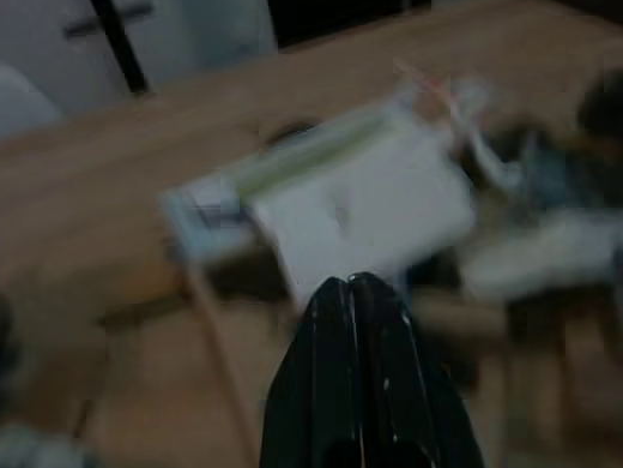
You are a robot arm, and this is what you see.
> Tell me the distance between the trash at <357, 197> and pixel <261, 141>.
[a] 22.5 cm [b] 45.9 cm
[a]
> Is it pixel <261, 141> or the trash at <357, 197> that's closer to the camera?
[a] pixel <261, 141> [b] the trash at <357, 197>
[b]
> How far away from the viewer does pixel <554, 61> sit?
[a] 42.0 cm [b] 25.3 cm [c] 69.7 cm [d] 15.3 cm
[a]
